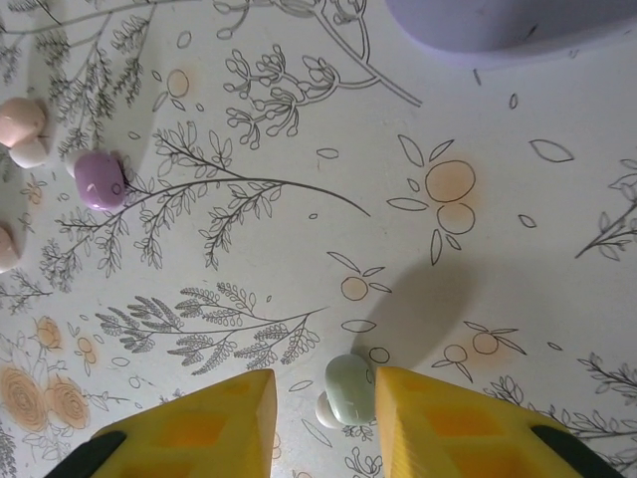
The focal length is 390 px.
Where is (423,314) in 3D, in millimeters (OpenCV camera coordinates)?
(30, 22, 114)

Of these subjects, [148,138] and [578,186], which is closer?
[578,186]

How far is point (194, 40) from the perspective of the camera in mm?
124

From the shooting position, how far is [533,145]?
0.094 metres

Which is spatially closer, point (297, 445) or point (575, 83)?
point (575, 83)

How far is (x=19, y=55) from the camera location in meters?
0.157

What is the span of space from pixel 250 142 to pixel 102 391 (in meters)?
0.146

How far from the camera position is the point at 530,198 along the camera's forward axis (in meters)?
0.097

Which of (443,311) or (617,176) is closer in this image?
(617,176)

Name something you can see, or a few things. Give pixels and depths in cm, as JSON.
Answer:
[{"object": "lilac earbud", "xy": [100, 179], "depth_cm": 13.8}, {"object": "lilac case", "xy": [498, 25], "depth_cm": 7.0}, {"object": "pink earbud", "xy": [20, 124], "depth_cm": 14.9}, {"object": "mint earbud", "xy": [348, 388], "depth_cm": 11.8}]

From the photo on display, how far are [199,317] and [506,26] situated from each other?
132 millimetres

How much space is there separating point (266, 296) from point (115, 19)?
110 millimetres

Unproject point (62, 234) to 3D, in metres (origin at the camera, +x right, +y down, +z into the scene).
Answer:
(-0.115, -0.002, 0.171)

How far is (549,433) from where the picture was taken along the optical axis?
61mm

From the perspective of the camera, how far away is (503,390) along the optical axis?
10.9 centimetres

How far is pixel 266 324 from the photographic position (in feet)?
0.450

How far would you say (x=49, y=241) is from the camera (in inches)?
6.90

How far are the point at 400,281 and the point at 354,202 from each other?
0.088ft
